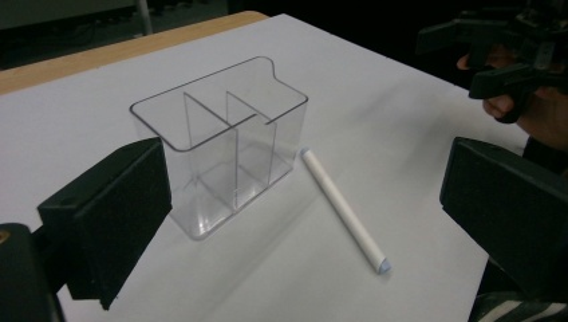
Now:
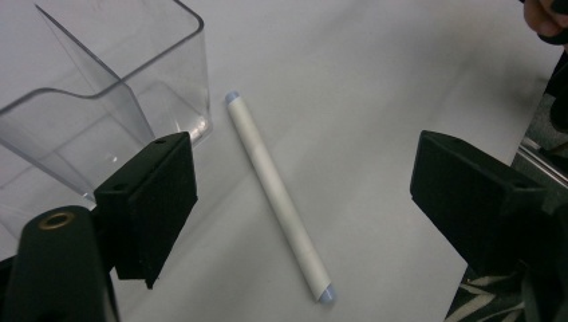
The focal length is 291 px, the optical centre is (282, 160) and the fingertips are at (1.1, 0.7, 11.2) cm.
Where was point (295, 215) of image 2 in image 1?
[355, 216]
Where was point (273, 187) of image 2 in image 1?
[339, 199]
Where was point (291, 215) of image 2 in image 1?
[352, 216]
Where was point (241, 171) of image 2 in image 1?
[314, 194]
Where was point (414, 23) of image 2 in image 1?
[418, 112]
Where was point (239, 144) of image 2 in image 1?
[311, 177]
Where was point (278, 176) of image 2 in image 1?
[341, 194]
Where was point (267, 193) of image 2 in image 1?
[334, 205]
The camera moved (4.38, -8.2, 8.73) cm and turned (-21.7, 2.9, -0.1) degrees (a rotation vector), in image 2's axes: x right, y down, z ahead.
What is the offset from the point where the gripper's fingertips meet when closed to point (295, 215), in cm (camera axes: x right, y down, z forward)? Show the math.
Same point in image 1: (355, 216)
Lens distortion: small
Corrected for the turn = (355, 216) rotated by (21.7, -2.9, 0.1) degrees = (339, 105)
Shift in y = 105 - 215 = -110 px
Pixels from centre = 105 - 160 = -55 px
Depth = (focal length · move down - pixels from centre · move ahead) / shift = (291 · (-8.2) - (-55) · 8.73) / (-110) = (-2386.2 - (-480.15)) / (-110) = -1906.05 / (-110) = 17.3 cm
Right of the camera = (x - centre x) · depth / focal length = (295 - 282) · 17.3 / 291 = 0.8 cm
Down from the camera = (y - centre y) · depth / focal length = (215 - 160) · 17.3 / 291 = 3.3 cm
From the fingertips = (right, down, depth) - fingertips = (0.8, 3.3, 17.3) - (1.1, 0.7, 11.2) = (-0.3, 2.6, 6.1) cm
Is that point where the fingertips would close? no
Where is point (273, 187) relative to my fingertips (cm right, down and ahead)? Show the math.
Same point in image 1: (339, 199)
Lens distortion: small
Corrected for the turn = (339, 199) rotated by (21.7, -2.9, 0.1) degrees = (325, 87)
Shift in y = 87 - 187 = -100 px
Pixels from centre = 87 - 160 = -73 px
Depth = (focal length · move down - pixels from centre · move ahead) / shift = (291 · (-8.2) - (-73) · 8.73) / (-100) = (-2386.2 - (-637.29)) / (-100) = -1748.91 / (-100) = 17.5 cm
Right of the camera = (x - centre x) · depth / focal length = (273 - 282) · 17.5 / 291 = -0.5 cm
Down from the camera = (y - centre y) · depth / focal length = (187 - 160) · 17.5 / 291 = 1.6 cm
From the fingertips = (right, down, depth) - fingertips = (-0.5, 1.6, 17.5) - (1.1, 0.7, 11.2) = (-1.6, 0.9, 6.3) cm
Is that point where the fingertips would close? no
